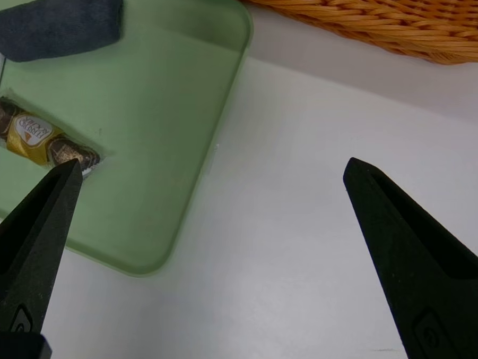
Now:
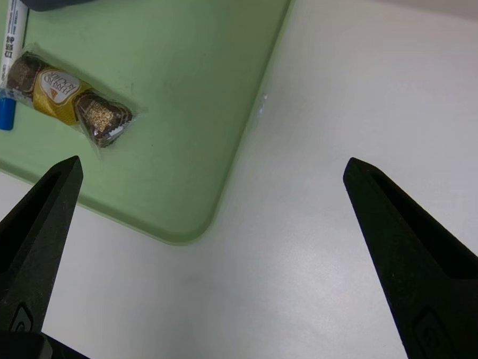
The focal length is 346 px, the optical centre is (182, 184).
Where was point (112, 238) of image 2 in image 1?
[77, 271]
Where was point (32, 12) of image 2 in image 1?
[8, 61]
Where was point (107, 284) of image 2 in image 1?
[71, 316]
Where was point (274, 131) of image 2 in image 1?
[225, 175]
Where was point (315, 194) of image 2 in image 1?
[260, 230]
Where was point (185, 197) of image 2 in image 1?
[147, 233]
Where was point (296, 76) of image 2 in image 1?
[243, 130]
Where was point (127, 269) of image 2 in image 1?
[90, 301]
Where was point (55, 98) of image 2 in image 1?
[29, 141]
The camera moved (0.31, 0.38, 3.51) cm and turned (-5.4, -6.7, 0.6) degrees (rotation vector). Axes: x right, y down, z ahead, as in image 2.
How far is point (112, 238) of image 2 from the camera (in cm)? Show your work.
In image 1: (77, 271)
Lens distortion: small
Without the rotation = (77, 271) rotated by (5.4, 6.7, -0.6) degrees = (122, 236)
Parallax in x = 122 - 112 = 10 px
Pixels from centre = 122 - 182 = -60 px
Depth = (focal length * move right - pixels from centre * move ahead) / parallax = (346 * 0.31 - (-60) * 3.51) / 10 = (107.26 - (-210.6)) / 10 = 317.86 / 10 = 31.8 cm
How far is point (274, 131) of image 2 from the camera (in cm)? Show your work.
In image 1: (225, 175)
Lens distortion: small
Without the rotation = (225, 175) rotated by (5.4, 6.7, -0.6) degrees = (267, 141)
Parallax in y = 141 - 131 = 10 px
Pixels from centre = 141 - 184 = -43 px
Depth = (focal length * move down - pixels from centre * move ahead) / parallax = (346 * 0.38 - (-43) * 3.51) / 10 = (131.48 - (-150.93)) / 10 = 282.41 / 10 = 28.2 cm
